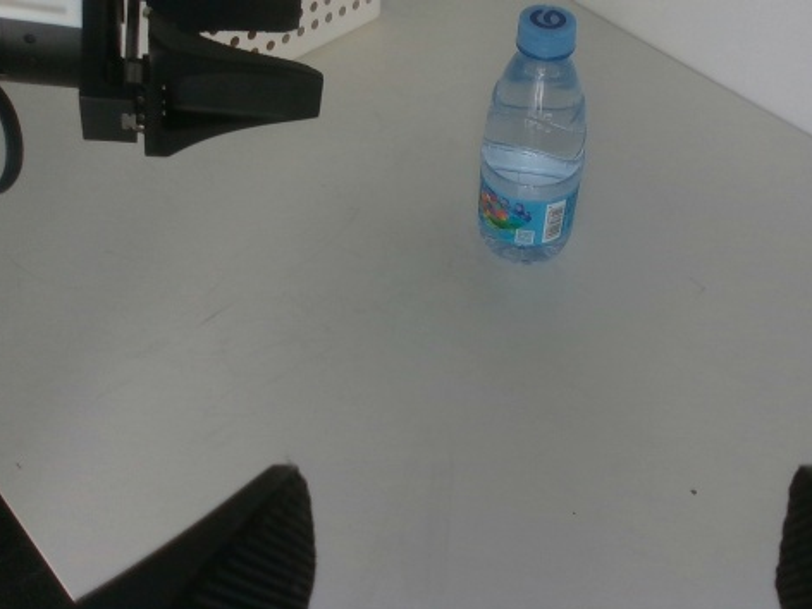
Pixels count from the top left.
[request] Up or down, and how much, to bring the fingers in line with the blue cap in the wrist camera picture in cm? A rough figure will do. Number only. Positive means down.
[reply] -7
[request] Measure how far the bottle is from the gripper's fingertips. Measure in cm. A rough figure will do. Number only.
[reply] 35
[request] Tell me whether the jaws would still fall short of the blue cap once pushed 44 cm along their axis.
[reply] No.
